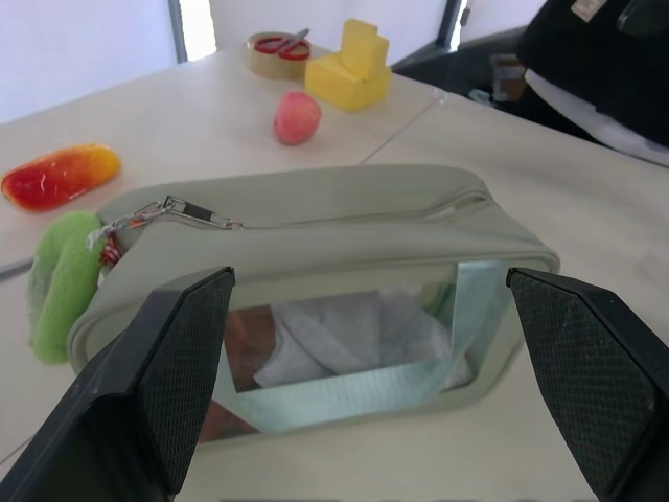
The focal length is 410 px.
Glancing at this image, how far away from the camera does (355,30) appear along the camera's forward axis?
1.987 ft

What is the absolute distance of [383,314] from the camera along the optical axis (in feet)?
0.88

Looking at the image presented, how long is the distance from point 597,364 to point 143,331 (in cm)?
7.8

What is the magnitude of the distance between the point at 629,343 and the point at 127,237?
217 mm

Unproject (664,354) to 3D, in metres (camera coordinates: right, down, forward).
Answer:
(0.052, 0.016, 0.064)

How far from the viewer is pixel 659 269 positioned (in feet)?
1.47

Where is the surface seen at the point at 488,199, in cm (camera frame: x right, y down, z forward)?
(9.4, -3.3, 24.8)

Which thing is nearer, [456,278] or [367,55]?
[456,278]

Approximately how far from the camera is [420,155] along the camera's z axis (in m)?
0.57

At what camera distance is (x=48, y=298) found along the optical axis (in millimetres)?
208

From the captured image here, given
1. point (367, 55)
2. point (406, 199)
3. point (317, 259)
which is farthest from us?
point (367, 55)

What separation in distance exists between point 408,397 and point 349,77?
489 millimetres

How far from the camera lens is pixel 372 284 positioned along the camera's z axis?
0.21 meters

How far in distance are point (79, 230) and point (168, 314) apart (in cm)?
17.5

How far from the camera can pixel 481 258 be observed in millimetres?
207

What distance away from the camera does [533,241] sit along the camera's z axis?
216mm

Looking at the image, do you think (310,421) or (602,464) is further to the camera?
(310,421)
